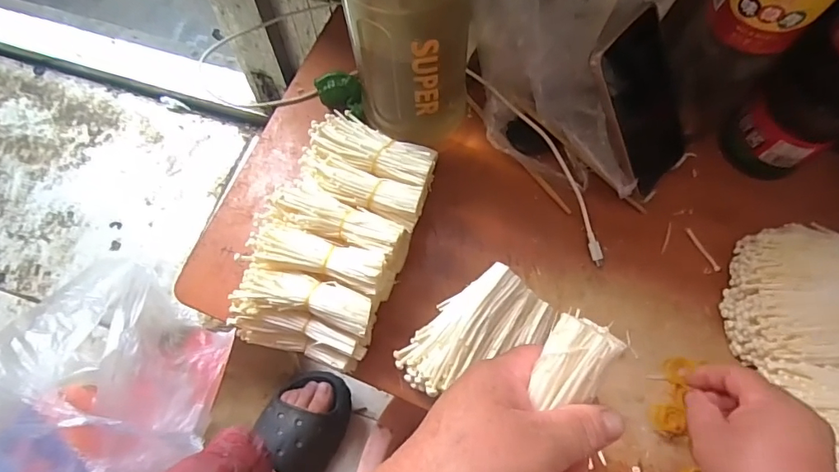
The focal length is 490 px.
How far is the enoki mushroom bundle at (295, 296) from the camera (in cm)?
41.4
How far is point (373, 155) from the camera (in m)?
0.434
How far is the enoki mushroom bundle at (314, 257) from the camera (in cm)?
41.0
